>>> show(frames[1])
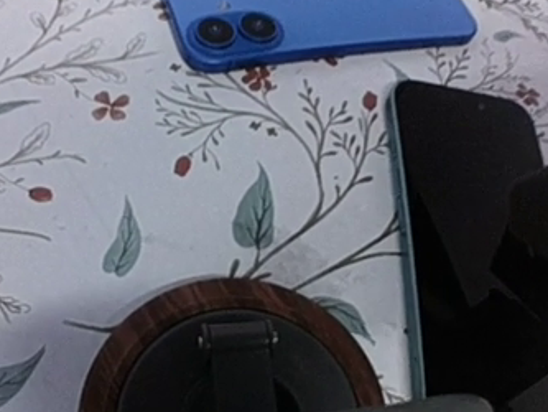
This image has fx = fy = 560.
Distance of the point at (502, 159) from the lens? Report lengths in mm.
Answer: 217 millimeters
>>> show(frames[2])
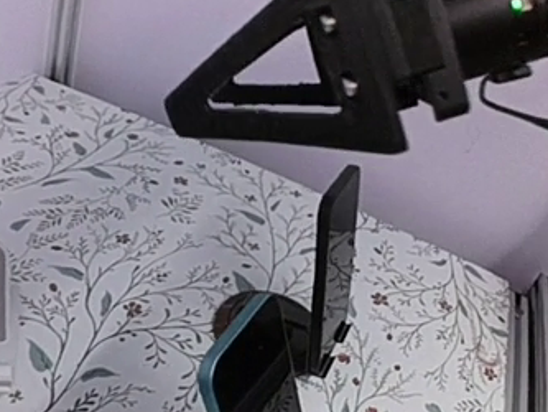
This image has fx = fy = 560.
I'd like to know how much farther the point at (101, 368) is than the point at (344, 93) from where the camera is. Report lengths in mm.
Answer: 202 millimeters
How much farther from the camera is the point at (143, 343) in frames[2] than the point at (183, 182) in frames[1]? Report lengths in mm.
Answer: 218 millimeters
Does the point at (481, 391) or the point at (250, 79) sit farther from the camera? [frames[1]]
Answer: the point at (250, 79)
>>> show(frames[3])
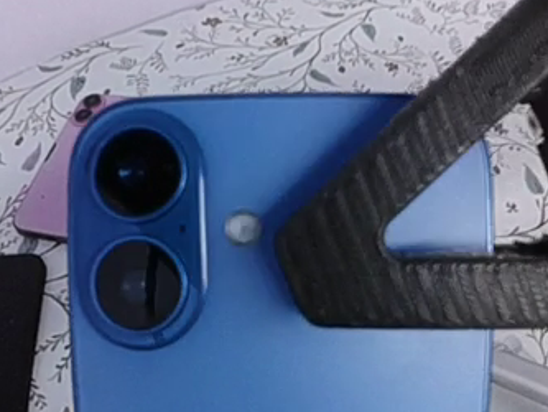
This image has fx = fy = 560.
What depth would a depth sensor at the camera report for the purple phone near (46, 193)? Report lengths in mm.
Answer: 387 millimeters
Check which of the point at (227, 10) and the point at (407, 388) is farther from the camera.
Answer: the point at (227, 10)
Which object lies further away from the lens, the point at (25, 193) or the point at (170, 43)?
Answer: the point at (170, 43)
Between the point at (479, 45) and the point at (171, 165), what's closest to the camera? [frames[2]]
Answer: the point at (479, 45)
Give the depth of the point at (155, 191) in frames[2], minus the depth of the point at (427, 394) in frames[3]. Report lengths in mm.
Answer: 493 millimeters
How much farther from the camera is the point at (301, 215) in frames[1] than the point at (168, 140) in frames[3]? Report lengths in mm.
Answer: 105 millimeters
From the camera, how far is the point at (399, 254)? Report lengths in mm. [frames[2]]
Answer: 610 millimeters
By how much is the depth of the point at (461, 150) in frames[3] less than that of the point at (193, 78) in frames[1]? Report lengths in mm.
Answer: 134 millimeters
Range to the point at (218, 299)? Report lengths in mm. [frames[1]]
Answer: 165 millimeters
